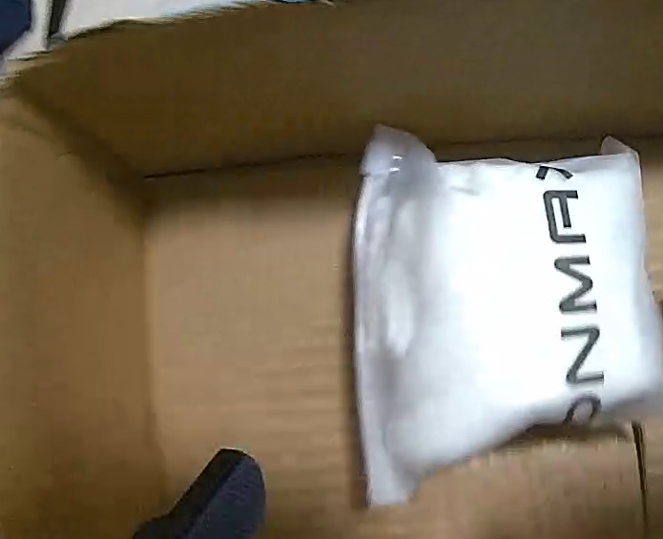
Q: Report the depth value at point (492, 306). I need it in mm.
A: 171
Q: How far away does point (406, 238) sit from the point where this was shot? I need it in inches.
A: 7.3
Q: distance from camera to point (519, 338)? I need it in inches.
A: 6.6
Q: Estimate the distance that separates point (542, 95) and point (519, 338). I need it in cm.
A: 8.6
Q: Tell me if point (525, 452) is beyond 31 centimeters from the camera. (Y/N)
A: N
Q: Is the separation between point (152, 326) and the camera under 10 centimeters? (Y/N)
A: N
